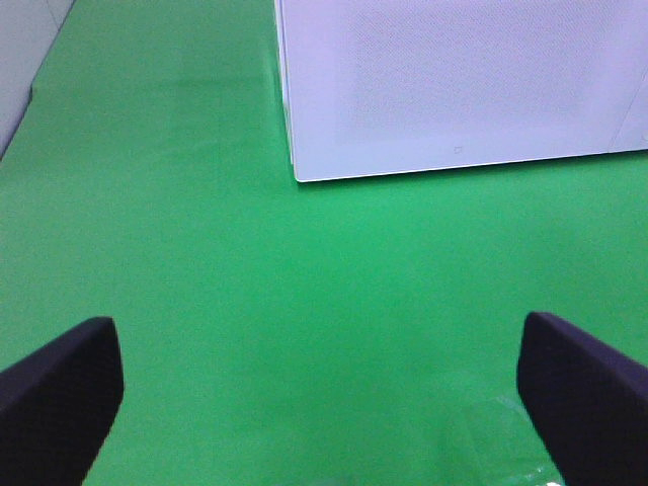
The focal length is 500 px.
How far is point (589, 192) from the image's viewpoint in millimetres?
540

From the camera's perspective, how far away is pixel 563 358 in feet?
0.34

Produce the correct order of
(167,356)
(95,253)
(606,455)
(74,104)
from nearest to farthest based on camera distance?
(606,455)
(167,356)
(95,253)
(74,104)

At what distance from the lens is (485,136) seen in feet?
1.75

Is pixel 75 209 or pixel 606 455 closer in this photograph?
pixel 606 455

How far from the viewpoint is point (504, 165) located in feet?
1.88

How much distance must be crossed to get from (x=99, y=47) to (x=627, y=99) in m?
0.71

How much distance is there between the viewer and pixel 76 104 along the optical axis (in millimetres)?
668

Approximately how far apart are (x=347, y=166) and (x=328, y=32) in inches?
5.98

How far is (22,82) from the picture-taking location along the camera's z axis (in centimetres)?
67.7

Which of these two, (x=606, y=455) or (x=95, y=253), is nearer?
(x=606, y=455)

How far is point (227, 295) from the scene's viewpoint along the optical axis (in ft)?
1.49

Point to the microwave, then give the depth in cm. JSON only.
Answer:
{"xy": [456, 91], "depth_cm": 48.8}

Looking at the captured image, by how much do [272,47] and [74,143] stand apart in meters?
0.32

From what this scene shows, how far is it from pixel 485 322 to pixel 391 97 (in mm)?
224

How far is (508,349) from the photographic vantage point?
1.358 ft

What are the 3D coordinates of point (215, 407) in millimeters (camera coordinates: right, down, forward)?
(-82, 143, 385)

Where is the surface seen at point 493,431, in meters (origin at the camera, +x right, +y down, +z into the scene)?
(0.125, 0.154, 0.368)
